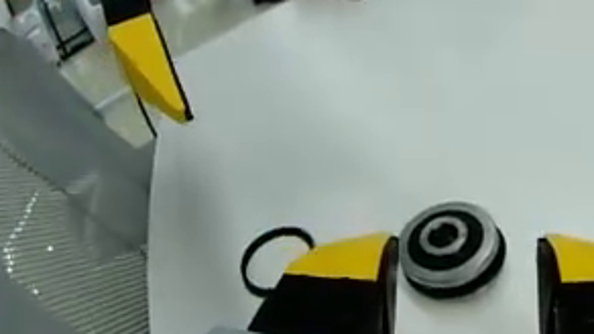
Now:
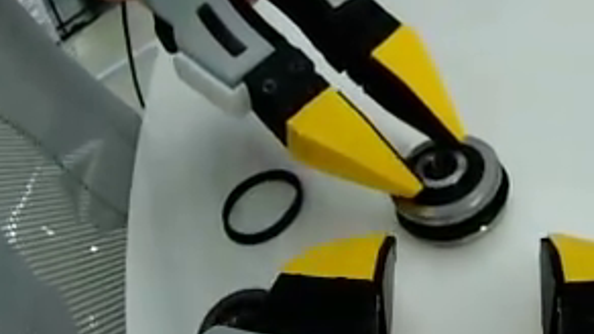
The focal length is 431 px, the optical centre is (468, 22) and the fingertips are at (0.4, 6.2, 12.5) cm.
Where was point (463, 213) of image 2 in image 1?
[463, 277]
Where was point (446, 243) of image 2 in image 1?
[447, 300]
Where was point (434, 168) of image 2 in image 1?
[437, 236]
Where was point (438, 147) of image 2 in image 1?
[441, 215]
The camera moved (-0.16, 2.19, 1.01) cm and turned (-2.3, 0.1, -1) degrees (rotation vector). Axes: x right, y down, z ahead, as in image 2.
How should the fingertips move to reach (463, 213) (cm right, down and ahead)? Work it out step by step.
Match in image 1: (463, 277)
Lens distortion: too large to triangulate
Estimated depth ≈ 13.2 cm
Right of the camera ≈ -0.2 cm
Down from the camera ≈ 6.3 cm
Offset = (right, down, depth) - fingertips = (-0.2, 6.3, 13.2) - (0.4, 6.2, 12.5) = (-0.6, 0.1, 0.7) cm
Would the fingertips close on that exact spot? maybe
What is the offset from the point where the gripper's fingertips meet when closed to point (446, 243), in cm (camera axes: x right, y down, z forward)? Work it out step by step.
Match in image 1: (447, 300)
Lens distortion: too large to triangulate
Estimated depth ≈ 14.0 cm
Right of the camera ≈ -0.8 cm
Down from the camera ≈ 7.9 cm
Offset = (right, down, depth) - fingertips = (-0.8, 7.9, 14.0) - (0.4, 6.2, 12.5) = (-1.2, 1.7, 1.5) cm
Would the fingertips close on that exact spot? maybe
